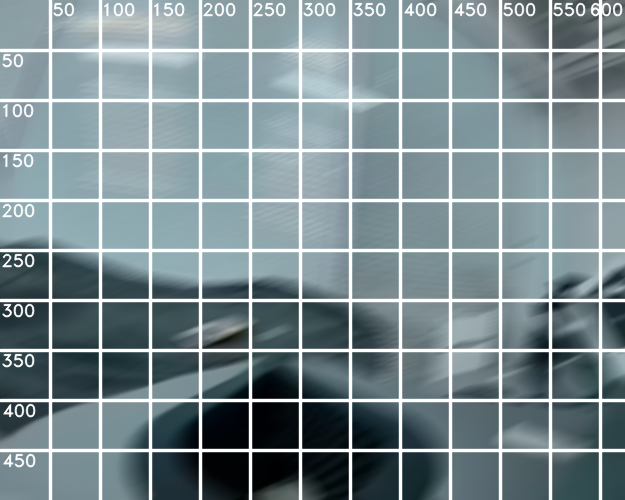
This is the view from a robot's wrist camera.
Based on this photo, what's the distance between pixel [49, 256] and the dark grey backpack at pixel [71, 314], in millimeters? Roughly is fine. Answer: 147 mm
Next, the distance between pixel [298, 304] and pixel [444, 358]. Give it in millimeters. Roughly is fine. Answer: 819 mm
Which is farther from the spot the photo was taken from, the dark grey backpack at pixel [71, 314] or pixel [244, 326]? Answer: pixel [244, 326]
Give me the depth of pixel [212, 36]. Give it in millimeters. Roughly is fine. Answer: 653 mm
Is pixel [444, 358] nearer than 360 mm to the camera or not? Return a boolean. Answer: false
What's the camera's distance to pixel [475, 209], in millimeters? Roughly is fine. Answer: 1079 mm
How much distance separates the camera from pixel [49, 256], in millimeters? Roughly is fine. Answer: 224 mm
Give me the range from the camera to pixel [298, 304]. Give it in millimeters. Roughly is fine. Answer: 361 mm
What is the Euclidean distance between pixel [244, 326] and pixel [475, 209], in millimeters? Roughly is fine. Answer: 1175 mm
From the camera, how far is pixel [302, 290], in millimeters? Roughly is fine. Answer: 381 mm
